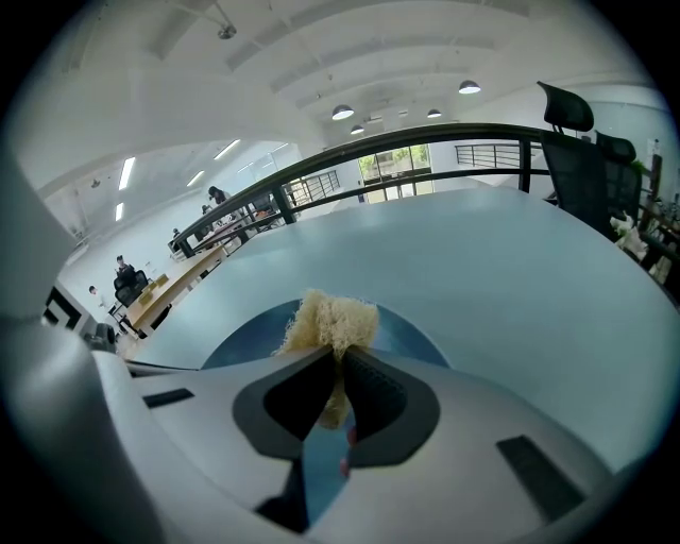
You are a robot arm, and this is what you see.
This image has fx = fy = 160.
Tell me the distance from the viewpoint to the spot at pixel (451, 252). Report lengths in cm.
22.2cm
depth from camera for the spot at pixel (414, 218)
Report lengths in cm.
37.4cm
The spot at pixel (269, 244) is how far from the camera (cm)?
55.4cm
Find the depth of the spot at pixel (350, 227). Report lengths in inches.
17.6in
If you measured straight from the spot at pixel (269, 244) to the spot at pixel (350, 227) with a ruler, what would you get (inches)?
12.2in
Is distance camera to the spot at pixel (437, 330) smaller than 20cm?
Yep
